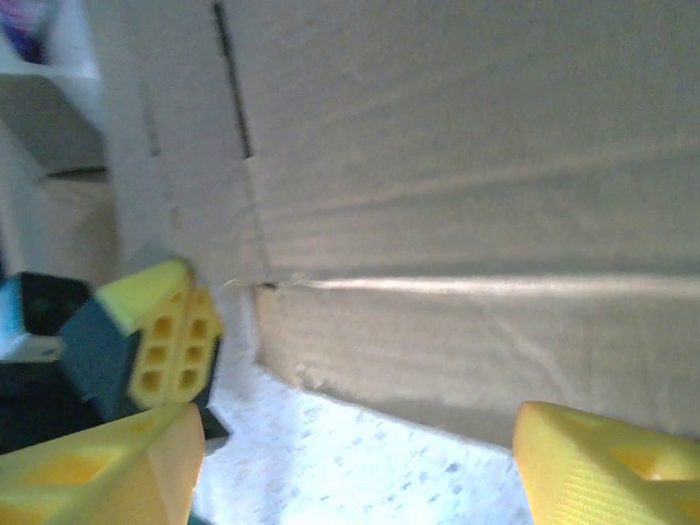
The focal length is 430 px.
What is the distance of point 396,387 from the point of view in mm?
151

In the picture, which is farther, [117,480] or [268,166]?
[268,166]

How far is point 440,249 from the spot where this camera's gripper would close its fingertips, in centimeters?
5.6

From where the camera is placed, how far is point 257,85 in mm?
157

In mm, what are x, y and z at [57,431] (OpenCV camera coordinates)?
(-121, 68, 175)

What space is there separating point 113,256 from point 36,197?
5.7 centimetres

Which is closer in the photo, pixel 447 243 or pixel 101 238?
pixel 447 243

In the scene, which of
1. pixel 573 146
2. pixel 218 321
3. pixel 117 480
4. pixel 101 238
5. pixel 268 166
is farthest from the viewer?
pixel 101 238

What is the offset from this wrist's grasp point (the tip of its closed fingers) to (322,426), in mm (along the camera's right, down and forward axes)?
(-15, 41, 111)

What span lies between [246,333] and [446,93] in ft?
0.543

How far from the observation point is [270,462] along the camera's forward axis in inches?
9.96

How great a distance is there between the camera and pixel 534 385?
0.116m

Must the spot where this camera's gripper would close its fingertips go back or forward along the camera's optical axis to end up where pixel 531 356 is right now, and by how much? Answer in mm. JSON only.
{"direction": "forward", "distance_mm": 21}

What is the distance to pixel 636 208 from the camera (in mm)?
91

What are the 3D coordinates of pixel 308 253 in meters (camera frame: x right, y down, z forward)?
(-0.016, -0.005, 0.159)

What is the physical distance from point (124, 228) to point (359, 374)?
0.542ft

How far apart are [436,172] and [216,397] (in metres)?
0.231

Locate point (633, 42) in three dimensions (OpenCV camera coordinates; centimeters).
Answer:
(5.6, -4.5, 8.4)

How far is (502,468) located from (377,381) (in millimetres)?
50

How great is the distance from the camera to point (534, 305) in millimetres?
110

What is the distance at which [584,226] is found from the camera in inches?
3.88

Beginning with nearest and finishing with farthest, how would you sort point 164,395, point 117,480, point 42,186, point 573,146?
point 117,480 → point 573,146 → point 164,395 → point 42,186

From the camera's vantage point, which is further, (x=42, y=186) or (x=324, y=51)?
(x=42, y=186)

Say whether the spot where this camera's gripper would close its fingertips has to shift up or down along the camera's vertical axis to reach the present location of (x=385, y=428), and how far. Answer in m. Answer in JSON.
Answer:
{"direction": "down", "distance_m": 0.030}

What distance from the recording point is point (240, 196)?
0.176 m

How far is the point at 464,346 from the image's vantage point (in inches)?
5.01

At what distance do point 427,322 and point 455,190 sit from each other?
4.2cm
